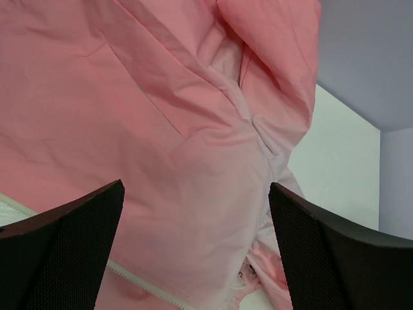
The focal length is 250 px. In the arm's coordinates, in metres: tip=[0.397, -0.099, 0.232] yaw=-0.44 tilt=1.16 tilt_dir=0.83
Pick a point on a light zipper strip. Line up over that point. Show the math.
Light zipper strip: at (139, 281)
Where the gripper would land: (108, 194)
Error right in the picture ≈ 0.034 m
Error up in the picture ≈ -0.102 m
Picture right, in the arm's axes = (cos(yaw), sin(yaw)) = (cos(-0.44), sin(-0.44)) = (0.905, -0.426)
Picture up, in the arm's axes = (-sin(yaw), cos(yaw)) = (0.426, 0.905)
Move = error right * picture right + error up * picture up = 0.034 * (0.905, -0.426) + (-0.102) * (0.426, 0.905) = (-0.013, -0.107) m
Target = tip + move = (0.397, -0.099) + (-0.013, -0.107) = (0.384, -0.206) m
Length of the move = sqrt((-0.013)^2 + (-0.107)^2) = 0.108 m
Lined up before moving (within 0.02 m)? 0.108 >= 0.02, so no
